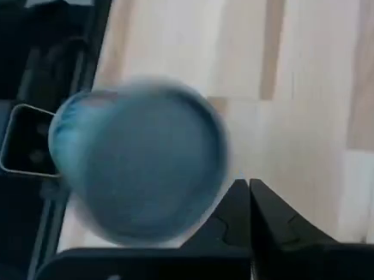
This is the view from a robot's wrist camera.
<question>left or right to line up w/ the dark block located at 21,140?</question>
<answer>left</answer>
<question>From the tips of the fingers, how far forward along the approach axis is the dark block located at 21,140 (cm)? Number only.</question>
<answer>6.4</answer>
